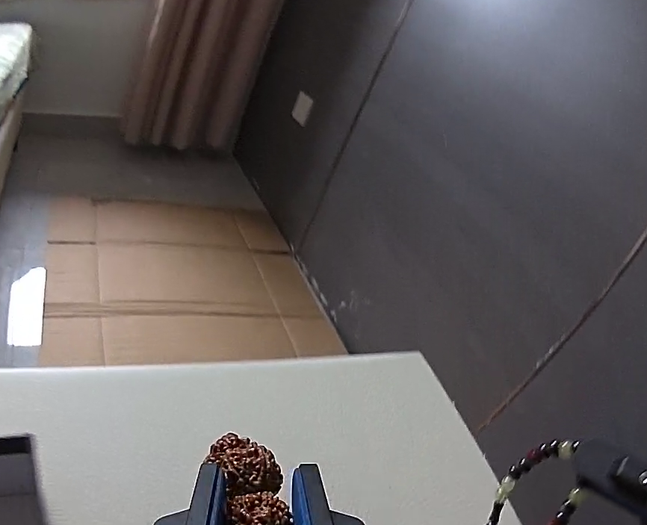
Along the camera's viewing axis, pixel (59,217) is one hundred eight centimetres out.
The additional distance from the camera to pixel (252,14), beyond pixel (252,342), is forty centimetres.
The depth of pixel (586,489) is seventeen centimetres.
